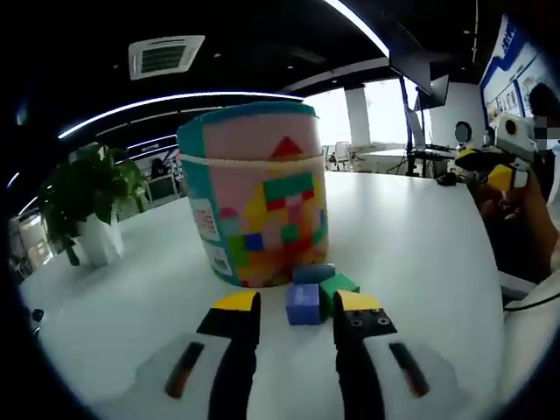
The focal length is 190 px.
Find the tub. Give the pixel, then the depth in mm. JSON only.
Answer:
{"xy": [253, 192], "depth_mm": 170}

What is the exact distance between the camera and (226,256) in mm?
199

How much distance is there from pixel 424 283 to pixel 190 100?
5.42 m

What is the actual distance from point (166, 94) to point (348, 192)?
13.601 ft

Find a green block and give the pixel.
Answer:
(339, 287)

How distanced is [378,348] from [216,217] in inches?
7.02

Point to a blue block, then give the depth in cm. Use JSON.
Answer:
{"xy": [303, 304], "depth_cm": 14.3}

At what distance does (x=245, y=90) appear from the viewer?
3.69 metres

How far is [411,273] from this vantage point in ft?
0.61

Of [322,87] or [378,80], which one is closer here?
[378,80]

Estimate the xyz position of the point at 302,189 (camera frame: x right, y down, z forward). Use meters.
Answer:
(0.010, -0.024, 0.189)

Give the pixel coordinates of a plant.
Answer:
[88,197]

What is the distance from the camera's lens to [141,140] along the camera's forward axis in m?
4.13

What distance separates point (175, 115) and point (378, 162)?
5.43 metres

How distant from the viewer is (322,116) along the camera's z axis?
4.86 metres

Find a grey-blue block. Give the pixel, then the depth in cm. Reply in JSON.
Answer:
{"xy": [313, 273], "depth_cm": 18.5}

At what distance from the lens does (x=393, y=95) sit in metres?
3.41

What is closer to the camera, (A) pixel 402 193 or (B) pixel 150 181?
(A) pixel 402 193

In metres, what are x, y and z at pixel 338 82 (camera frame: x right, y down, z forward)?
(1.284, -3.648, 4.124)

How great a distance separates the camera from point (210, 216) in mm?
184

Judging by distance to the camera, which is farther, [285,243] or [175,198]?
[175,198]

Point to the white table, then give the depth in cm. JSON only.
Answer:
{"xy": [420, 236], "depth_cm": 25.5}

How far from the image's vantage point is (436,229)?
0.864 feet
